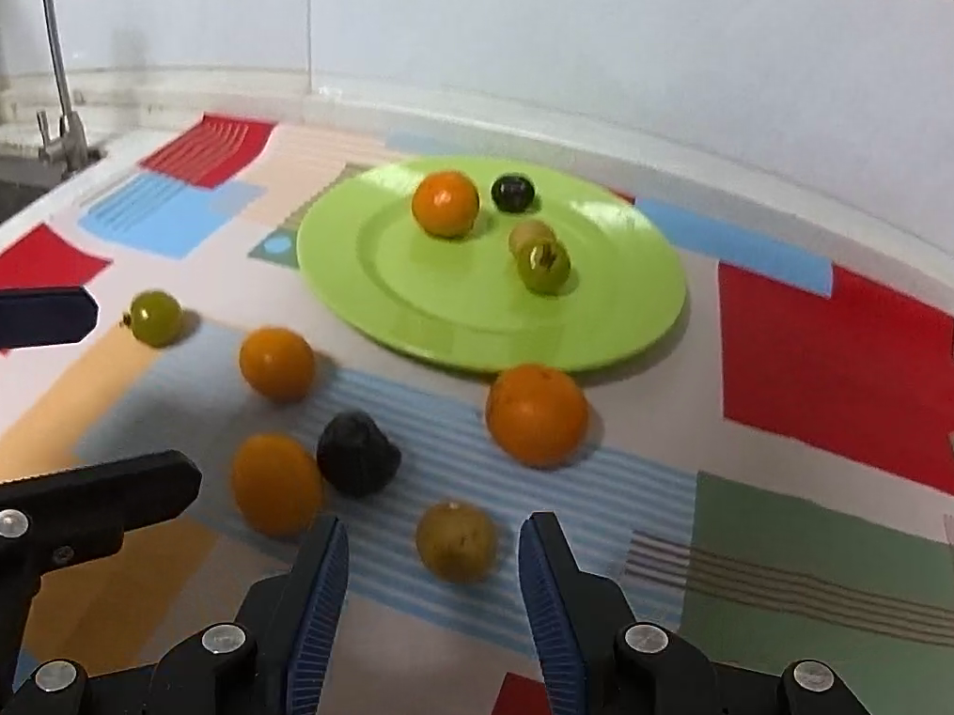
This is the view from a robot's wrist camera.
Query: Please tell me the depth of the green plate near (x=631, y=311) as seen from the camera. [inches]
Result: 11.3 in.
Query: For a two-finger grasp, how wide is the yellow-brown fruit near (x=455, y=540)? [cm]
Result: 2.8 cm.
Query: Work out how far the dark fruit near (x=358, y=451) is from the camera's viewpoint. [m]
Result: 0.201 m.
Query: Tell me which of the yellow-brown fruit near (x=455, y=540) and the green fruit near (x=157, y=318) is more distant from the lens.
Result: The green fruit.
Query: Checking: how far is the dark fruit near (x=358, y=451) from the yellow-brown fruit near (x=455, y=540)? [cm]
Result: 4.7 cm.
